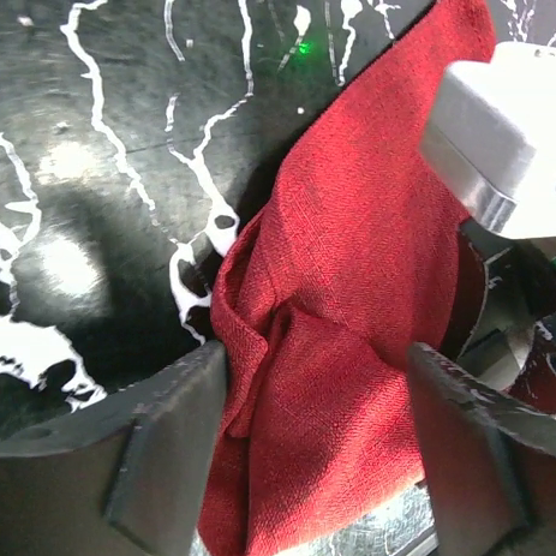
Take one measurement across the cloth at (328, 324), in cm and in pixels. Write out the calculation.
True span ≈ 15.8 cm
Endpoints: (293, 545), (370, 66)
Apparent span = √((370 - 293)² + (545 - 66)²) = 485 px
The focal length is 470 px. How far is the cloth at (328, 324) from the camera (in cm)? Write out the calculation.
Depth = focal length · true span / apparent span = 470 · 15.8 / 485 = 15.3 cm
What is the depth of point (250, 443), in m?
0.154
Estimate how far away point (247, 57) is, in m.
0.133
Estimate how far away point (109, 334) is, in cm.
12.8
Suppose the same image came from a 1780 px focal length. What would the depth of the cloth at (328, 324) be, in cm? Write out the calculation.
Depth = focal length · true span / apparent span = 1780 · 15.8 / 485 = 58.0 cm
